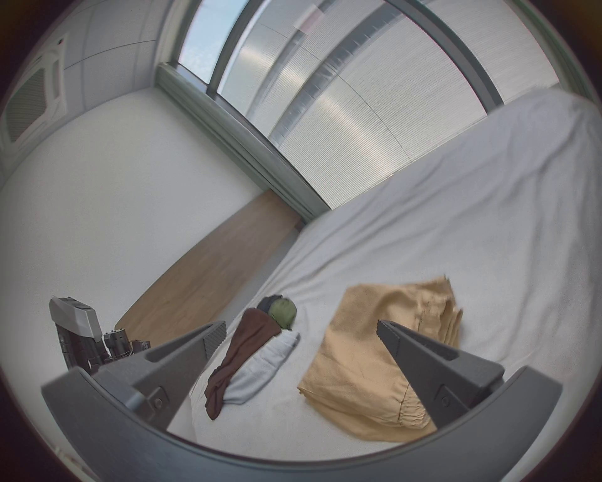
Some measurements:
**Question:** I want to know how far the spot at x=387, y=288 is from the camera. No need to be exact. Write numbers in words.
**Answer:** ten inches

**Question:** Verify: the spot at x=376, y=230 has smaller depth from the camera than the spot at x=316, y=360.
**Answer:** no

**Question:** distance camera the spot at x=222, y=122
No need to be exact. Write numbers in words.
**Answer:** forty-three inches

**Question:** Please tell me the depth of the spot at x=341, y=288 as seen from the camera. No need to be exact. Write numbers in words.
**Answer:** seventeen inches

